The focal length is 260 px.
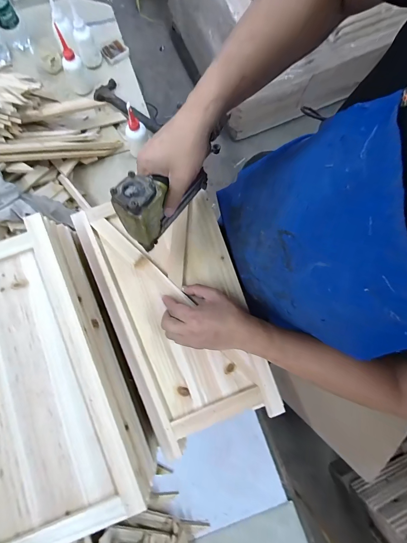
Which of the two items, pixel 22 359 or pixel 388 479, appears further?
pixel 388 479

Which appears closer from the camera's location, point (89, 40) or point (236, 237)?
point (236, 237)

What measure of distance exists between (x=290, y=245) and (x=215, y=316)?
16.0cm

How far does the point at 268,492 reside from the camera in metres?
0.674

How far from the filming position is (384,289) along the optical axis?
245 mm

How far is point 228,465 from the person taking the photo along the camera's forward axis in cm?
69.5

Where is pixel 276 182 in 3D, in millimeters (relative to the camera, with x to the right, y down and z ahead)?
(94, -117, 349)

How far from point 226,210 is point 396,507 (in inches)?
52.11

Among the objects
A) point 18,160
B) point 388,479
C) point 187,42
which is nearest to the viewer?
point 18,160

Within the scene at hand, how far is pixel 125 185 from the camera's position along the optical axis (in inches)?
11.79

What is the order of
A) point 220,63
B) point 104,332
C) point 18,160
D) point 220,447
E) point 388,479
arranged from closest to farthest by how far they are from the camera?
point 220,63
point 104,332
point 18,160
point 220,447
point 388,479

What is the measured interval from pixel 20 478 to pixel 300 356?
43.5cm

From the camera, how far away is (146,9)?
161.7cm

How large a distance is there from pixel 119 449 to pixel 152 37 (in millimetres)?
2105

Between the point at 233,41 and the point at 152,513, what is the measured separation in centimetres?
87.3

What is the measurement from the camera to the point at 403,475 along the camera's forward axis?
1.128 metres

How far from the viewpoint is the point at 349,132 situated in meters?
0.244

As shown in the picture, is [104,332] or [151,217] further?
[104,332]

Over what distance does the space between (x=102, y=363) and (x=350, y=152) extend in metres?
0.420

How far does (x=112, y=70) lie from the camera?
2.553 feet

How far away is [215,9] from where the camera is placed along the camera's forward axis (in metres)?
1.061

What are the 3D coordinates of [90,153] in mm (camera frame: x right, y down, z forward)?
(-313, -324, 692)

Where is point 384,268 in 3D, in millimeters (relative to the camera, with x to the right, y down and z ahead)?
(155, -3, 237)
